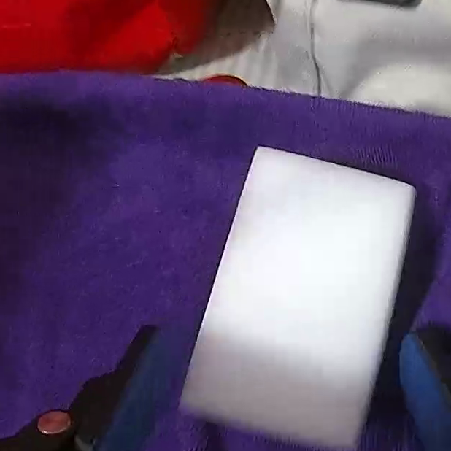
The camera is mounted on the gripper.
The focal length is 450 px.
Question: Suppose the purple cloth at x=75, y=200 gets bumped rightward in the photo. Does that move it toward the centre? Answer in JSON.
Answer: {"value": "yes"}

Question: To put the purple cloth at x=75, y=200 at the image centre by turning the camera, should the camera turn left or right? Answer in JSON.
Answer: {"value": "left"}

